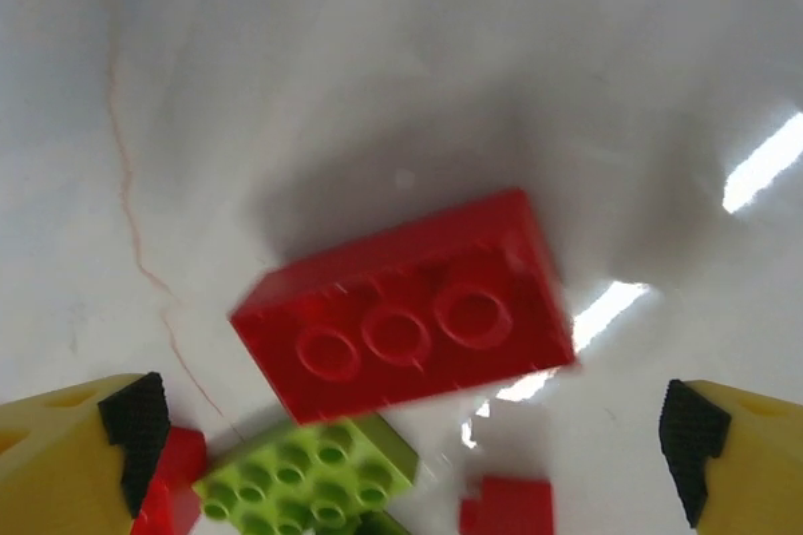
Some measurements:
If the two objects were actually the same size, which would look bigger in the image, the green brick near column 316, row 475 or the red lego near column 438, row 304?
the red lego

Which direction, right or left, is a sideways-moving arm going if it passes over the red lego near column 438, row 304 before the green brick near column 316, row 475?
left

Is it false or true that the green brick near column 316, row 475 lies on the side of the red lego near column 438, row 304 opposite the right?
true

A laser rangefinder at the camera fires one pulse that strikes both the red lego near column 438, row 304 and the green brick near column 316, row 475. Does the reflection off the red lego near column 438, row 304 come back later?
no

